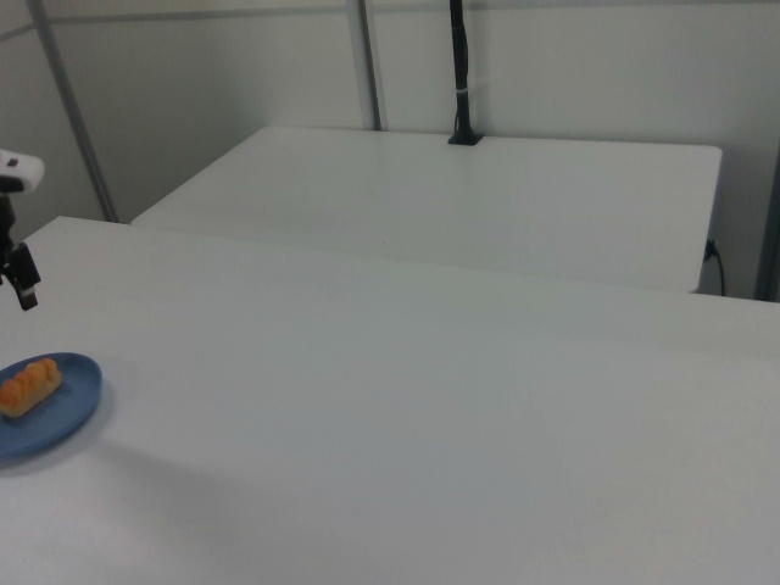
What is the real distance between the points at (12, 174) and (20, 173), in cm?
0.9
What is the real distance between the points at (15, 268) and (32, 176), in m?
0.126
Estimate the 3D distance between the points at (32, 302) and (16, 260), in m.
0.079
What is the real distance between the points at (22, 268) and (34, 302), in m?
0.068
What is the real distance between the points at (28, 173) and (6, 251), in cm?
10.8
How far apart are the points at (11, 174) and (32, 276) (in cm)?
14.5
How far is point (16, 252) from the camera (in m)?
0.972
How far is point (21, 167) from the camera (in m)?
0.950
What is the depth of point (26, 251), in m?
0.982
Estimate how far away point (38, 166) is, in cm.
97.0
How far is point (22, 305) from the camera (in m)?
1.025
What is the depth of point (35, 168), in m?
0.962
